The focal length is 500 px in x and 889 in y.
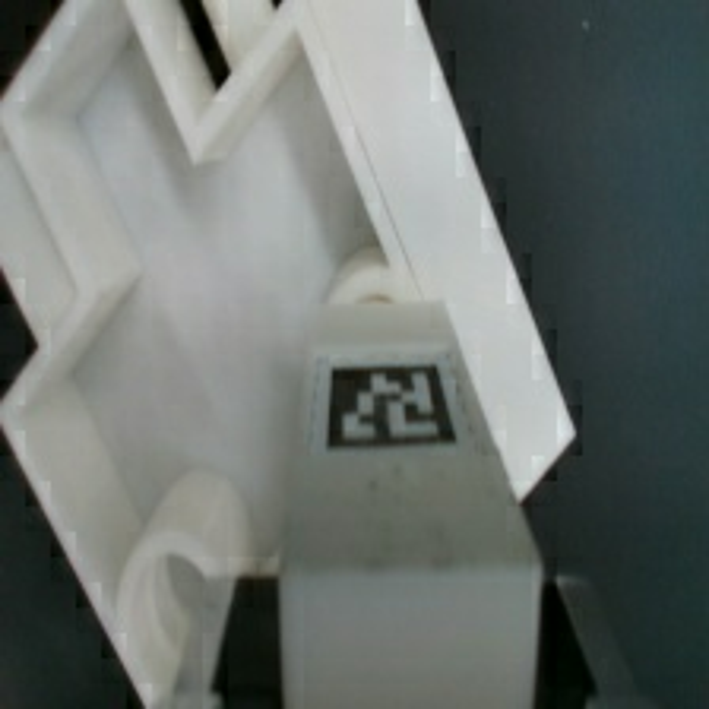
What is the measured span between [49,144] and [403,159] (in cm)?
9.3

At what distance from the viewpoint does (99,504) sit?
15.0 cm

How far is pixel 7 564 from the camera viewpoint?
0.551 feet

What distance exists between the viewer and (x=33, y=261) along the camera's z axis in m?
0.136

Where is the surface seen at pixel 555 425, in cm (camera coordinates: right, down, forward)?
(5.0, 1.1, 12.8)

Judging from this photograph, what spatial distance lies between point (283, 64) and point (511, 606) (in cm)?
10.3

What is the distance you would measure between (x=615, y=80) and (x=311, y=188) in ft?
0.293

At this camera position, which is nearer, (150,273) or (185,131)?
(185,131)

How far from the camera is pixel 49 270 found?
137mm

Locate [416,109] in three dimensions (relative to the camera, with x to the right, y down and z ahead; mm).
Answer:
(13, -32, 118)

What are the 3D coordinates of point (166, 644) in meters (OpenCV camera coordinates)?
(-0.058, 0.050, 0.151)

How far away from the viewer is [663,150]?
0.146m

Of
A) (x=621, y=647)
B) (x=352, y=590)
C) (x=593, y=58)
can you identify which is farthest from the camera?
(x=621, y=647)

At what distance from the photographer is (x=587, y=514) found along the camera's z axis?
162mm

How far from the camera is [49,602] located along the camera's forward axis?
17.0 cm

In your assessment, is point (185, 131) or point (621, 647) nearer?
point (185, 131)

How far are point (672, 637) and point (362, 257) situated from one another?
0.415ft

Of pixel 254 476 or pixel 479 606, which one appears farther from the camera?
pixel 254 476

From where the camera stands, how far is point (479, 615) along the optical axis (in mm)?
61

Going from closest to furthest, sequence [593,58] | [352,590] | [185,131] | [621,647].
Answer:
[352,590] < [185,131] < [593,58] < [621,647]

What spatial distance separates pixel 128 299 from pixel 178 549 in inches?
1.90

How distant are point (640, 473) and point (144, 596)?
154 mm

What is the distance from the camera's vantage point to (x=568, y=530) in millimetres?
162
